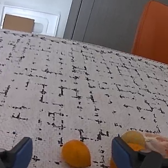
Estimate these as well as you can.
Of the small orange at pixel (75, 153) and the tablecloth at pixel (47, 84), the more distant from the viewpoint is the tablecloth.
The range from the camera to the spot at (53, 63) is 33.7 cm.
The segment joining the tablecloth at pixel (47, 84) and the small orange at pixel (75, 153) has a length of 12.8 cm.
